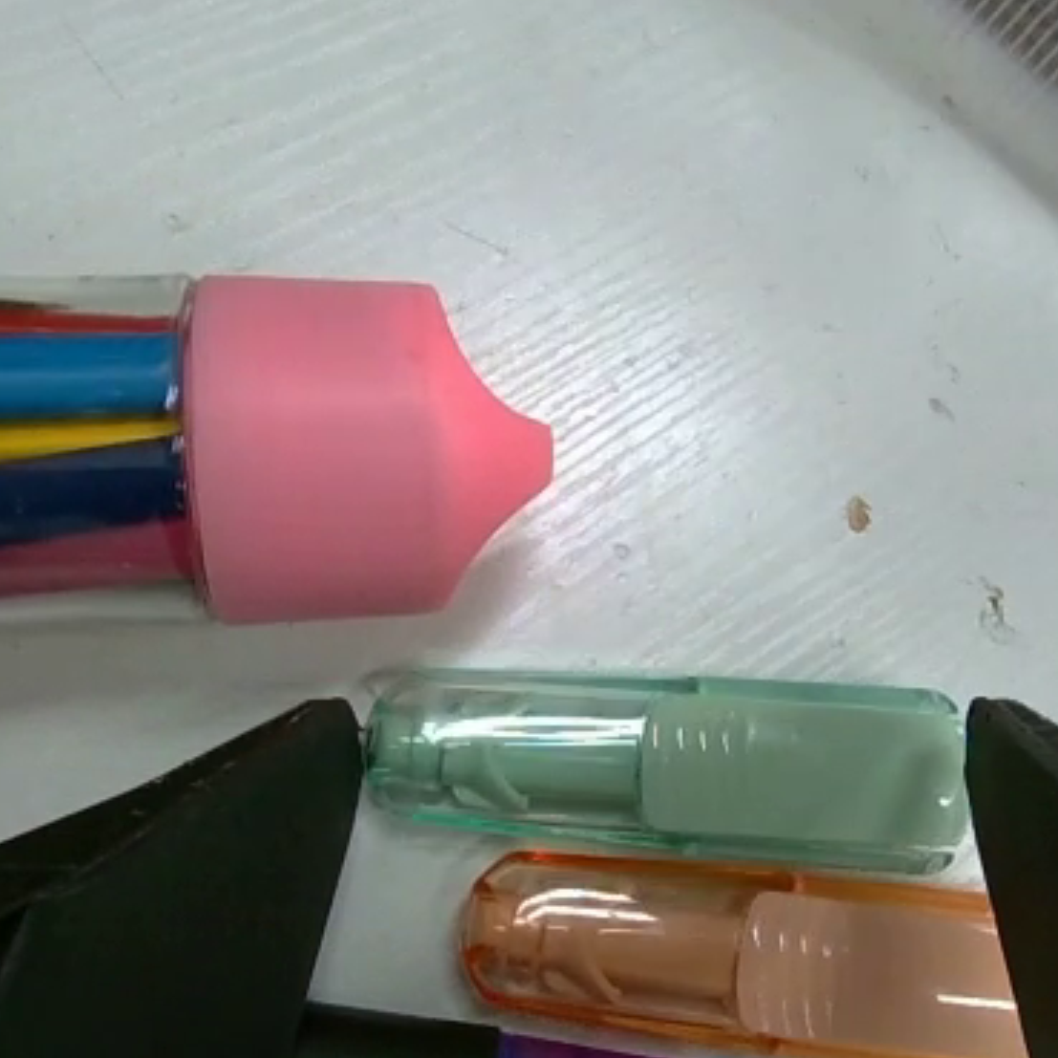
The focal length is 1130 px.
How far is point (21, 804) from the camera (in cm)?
14.4
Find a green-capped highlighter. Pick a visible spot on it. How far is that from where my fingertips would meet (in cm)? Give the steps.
Where the fingertips would meet: at (652, 723), depth ≈ 14.9 cm
Green-capped highlighter: at (807, 772), depth ≈ 15.1 cm
Ahead = object depth - fingertip depth = 15.1 - 14.9 = 0.2 cm
Right of the fingertips ≈ 2.1 cm
Down from the fingertips ≈ 0.7 cm
Total distance = sqrt(ahead^2 + right^2 + down^2) = sqrt(0.2^2 + 2.1^2 + 0.7^2) = 2.2 cm
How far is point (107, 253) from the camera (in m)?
0.159
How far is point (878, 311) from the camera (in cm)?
18.6
